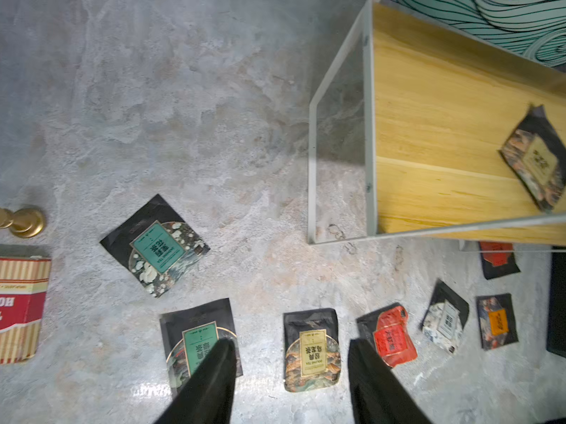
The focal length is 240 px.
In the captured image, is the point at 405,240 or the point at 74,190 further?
the point at 405,240

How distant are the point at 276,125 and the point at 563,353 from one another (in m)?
0.631

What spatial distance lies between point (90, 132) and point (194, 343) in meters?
0.264

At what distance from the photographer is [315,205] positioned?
0.348 meters

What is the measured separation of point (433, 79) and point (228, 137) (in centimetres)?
24.4

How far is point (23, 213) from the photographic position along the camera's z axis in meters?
0.252

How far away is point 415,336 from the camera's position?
1.174 feet

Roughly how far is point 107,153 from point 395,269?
420mm

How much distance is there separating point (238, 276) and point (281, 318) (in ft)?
0.256

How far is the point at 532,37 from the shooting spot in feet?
1.715

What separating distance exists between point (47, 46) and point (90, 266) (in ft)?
0.816

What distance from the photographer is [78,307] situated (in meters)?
0.264

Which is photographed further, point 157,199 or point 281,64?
point 281,64

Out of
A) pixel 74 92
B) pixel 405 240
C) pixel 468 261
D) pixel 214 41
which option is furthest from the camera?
pixel 468 261

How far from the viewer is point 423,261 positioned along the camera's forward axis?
0.381 m

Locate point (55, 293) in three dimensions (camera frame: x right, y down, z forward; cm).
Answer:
(-24.1, 8.1, 26.0)

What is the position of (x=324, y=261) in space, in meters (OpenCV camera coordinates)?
(0.060, 0.068, 0.340)

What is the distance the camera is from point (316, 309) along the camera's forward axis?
0.326 meters

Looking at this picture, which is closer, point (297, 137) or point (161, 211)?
point (161, 211)

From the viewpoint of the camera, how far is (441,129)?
0.214 metres

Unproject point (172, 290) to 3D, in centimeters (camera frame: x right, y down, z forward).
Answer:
(-13.1, 8.8, 28.9)

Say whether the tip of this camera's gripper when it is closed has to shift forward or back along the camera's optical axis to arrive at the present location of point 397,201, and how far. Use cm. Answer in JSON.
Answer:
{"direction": "forward", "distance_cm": 9.6}

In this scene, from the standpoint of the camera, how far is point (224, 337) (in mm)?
293

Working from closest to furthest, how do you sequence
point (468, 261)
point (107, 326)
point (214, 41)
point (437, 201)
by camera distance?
point (437, 201), point (107, 326), point (214, 41), point (468, 261)

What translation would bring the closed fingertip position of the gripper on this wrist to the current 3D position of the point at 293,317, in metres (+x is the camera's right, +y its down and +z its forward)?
(0.011, 0.079, 0.220)

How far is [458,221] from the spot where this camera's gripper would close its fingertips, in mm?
193

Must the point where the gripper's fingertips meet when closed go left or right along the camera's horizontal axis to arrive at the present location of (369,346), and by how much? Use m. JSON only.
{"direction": "right", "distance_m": 0.028}
